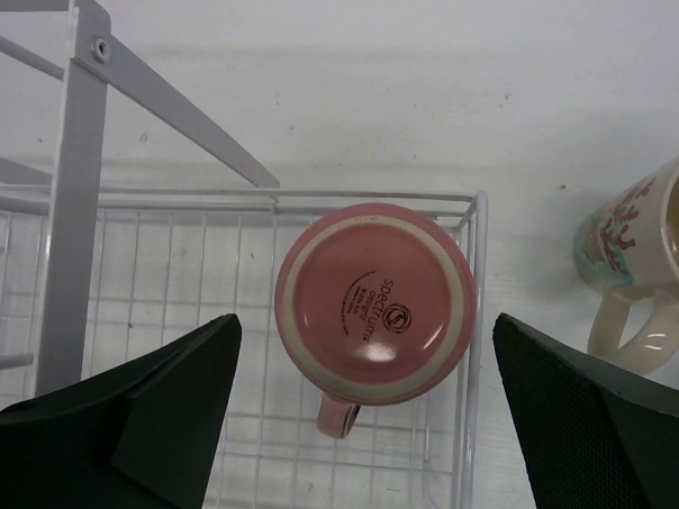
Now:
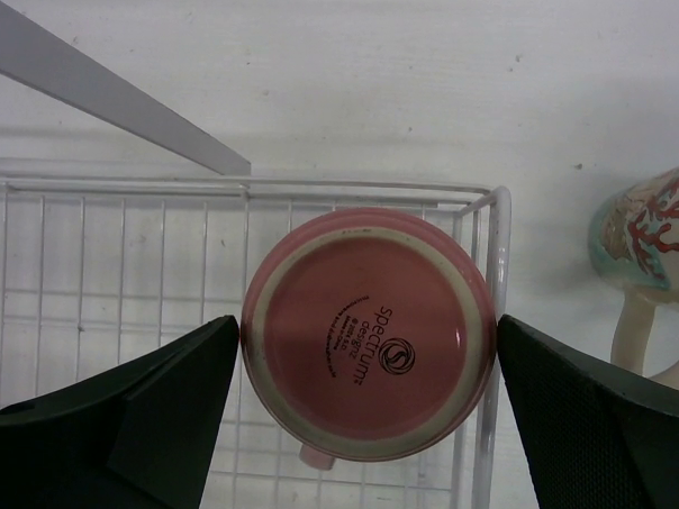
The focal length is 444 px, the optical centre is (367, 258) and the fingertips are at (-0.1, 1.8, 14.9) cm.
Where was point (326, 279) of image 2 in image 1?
[341, 256]
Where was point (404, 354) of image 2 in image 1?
[402, 317]
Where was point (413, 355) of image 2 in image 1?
[409, 318]
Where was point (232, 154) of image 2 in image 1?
[264, 171]
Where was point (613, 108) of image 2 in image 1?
[590, 137]
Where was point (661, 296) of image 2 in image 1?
[631, 292]
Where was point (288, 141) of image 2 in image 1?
[310, 165]
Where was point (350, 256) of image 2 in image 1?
[360, 239]
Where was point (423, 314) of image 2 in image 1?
[416, 284]
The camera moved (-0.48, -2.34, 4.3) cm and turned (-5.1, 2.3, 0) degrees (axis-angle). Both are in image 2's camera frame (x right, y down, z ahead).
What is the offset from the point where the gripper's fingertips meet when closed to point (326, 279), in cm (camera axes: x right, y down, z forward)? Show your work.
Match in image 1: (341, 256)
Lens distortion: small
With the camera's turn undone = (341, 256) rotated by (5.1, -2.3, 0) degrees = (323, 216)
Parallax in y = 216 - 279 = -63 px
Pixels from centre = 216 - 258 = -42 px
Depth = (focal length × move down - pixels from centre × move ahead) / parallax = (444 × (-2.34) - (-42) × 4.3) / (-63) = (-1038.96 - (-180.6)) / (-63) = -858.36 / (-63) = 13.6 cm
Right of the camera = (x - centre x) × depth / focal length = (326 - 367) × 13.6 / 444 = -1.3 cm
Down from the camera = (y - centre y) × depth / focal length = (279 - 258) × 13.6 / 444 = 0.6 cm
Offset = (right, down, depth) - fingertips = (-1.3, 0.6, 13.6) - (-0.1, 1.8, 14.9) = (-1.2, -1.2, -1.3) cm
If I closed now, would that point be between the fingertips? maybe
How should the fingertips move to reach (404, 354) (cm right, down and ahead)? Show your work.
Match in image 1: (402, 317)
Lens distortion: small
With the camera's turn undone = (402, 317) rotated by (5.1, -2.3, 0) degrees = (384, 277)
Parallax in y = 277 - 354 = -77 px
Pixels from centre = 277 - 258 = 19 px
Depth = (focal length × move down - pixels from centre × move ahead) / parallax = (444 × (-2.34) - 19 × 4.3) / (-77) = (-1038.96 - 81.7) / (-77) = -1120.66 / (-77) = 14.6 cm
Right of the camera = (x - centre x) × depth / focal length = (404 - 367) × 14.6 / 444 = 1.2 cm
Down from the camera = (y - centre y) × depth / focal length = (354 - 258) × 14.6 / 444 = 3.2 cm
Offset = (right, down, depth) - fingertips = (1.2, 3.2, 14.6) - (-0.1, 1.8, 14.9) = (1.3, 1.4, -0.3) cm
If I closed now, would that point be between the fingertips? yes
